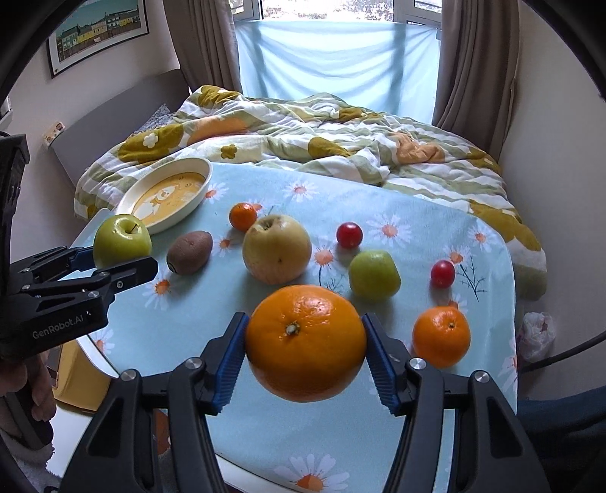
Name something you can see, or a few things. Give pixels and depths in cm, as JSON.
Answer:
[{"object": "large orange", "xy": [306, 341], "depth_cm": 8.7}]

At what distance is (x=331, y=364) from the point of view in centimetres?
8.5

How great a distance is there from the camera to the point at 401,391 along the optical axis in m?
0.064

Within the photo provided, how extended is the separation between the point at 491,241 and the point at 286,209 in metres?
0.311

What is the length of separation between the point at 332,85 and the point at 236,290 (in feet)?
4.933

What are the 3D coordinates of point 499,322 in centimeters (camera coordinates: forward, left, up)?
(18.1, -21.5, -6.9)

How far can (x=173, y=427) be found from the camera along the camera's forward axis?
1.68 inches

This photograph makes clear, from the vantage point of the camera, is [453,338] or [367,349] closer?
[367,349]

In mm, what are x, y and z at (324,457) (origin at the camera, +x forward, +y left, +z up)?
(143, -17, -167)

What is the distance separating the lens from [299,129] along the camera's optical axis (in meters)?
0.815

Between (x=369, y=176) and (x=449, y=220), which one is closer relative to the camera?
(x=449, y=220)

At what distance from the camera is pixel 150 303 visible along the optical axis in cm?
24.2

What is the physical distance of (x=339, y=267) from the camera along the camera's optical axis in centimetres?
26.1

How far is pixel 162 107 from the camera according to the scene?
109.4 centimetres

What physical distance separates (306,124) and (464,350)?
96.0cm

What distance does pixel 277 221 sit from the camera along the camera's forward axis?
22.5cm

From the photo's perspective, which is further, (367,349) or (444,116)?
(444,116)

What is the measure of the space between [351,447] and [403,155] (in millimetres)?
831
